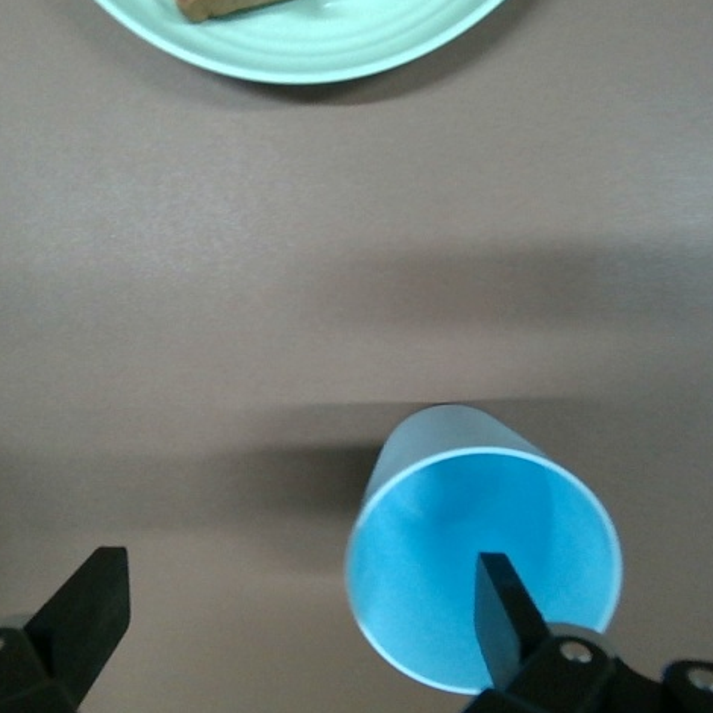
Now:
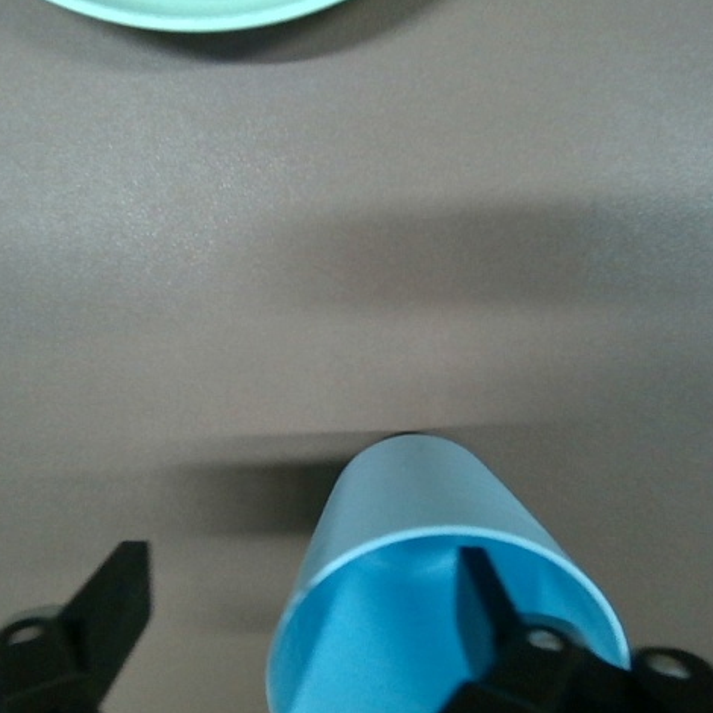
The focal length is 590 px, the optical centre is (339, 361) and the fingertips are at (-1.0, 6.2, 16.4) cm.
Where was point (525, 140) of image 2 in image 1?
[545, 168]
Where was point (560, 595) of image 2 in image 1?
[570, 510]
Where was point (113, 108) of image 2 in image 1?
[217, 138]
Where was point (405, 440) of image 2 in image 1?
[442, 412]
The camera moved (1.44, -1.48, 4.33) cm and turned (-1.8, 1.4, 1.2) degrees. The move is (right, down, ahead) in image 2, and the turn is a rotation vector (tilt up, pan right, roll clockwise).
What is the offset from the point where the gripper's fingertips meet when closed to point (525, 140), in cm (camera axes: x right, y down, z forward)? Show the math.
In image 1: (545, 168)
Lens distortion: small
Corrected for the turn = (545, 168) rotated by (1.8, -1.4, -1.2) degrees = (527, 145)
Shift in y = 145 − 140 = 5 px, too small to triangulate
Estimated depth ≈ 17.5 cm
Right of the camera = (x − centre x) × depth / focal length = (525 − 339) × 17.5 / 590 = 5.5 cm
Down from the camera = (y − centre y) × depth / focal length = (140 − 361) × 17.5 / 590 = -6.6 cm
From the fingertips = (right, down, depth) − fingertips = (5.5, -6.6, 17.5) − (-1.0, 6.2, 16.4) = (6.5, -12.8, 1.1) cm
If I closed now, would that point be between the fingertips? no
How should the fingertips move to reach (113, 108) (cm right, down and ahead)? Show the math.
In image 1: (217, 138)
Lens distortion: small
Corrected for the turn = (217, 138) rotated by (1.8, -1.4, -1.2) degrees = (195, 118)
Shift in x = 195 − 113 = 82 px
Pixels from centre = 195 − 339 = -144 px
Depth = (focal length × move right − pixels from centre × move ahead) / shift = (590 × 1.44 − (-144) × 4.33) / 82 = (849.6 − (-623.52)) / 82 = 1473.12 / 82 = 18.0 cm
Right of the camera ≈ -7.0 cm
Down from the camera ≈ -7.8 cm
From the fingertips = (right, down, depth) − fingertips = (-7.0, -7.8, 18.0) − (-1.0, 6.2, 16.4) = (-6.0, -14.0, 1.6) cm
If I closed now, would that point be between the fingertips? no
